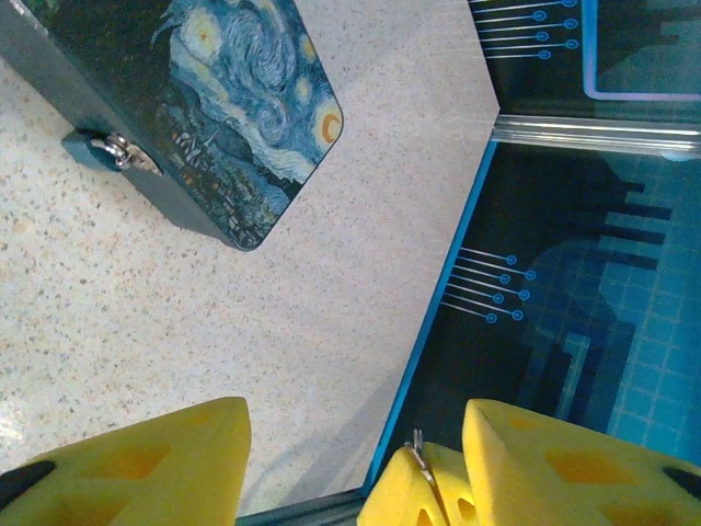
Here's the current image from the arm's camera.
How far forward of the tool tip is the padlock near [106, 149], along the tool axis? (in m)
0.159

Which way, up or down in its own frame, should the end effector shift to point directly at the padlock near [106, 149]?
up

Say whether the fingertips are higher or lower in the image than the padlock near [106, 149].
lower

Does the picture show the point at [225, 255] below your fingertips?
no

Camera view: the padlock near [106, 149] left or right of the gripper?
left

